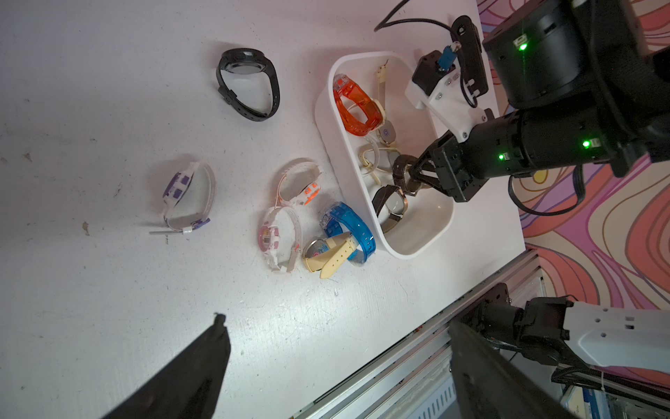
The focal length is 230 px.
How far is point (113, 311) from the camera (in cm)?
19.8
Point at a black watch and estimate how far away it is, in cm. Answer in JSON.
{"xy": [240, 60], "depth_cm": 23.8}
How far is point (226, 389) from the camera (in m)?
0.235
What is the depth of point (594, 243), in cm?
53.5
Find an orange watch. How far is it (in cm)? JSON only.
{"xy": [345, 88], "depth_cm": 30.4}
